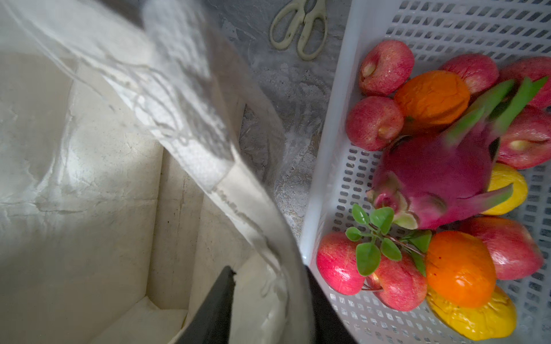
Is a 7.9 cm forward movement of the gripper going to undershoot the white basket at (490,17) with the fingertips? yes
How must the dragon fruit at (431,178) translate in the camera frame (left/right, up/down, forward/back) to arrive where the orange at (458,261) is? right by 1.9 cm, down by 6.8 cm, back by 0.5 cm
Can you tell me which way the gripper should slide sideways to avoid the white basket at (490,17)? left
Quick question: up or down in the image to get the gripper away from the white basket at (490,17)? down
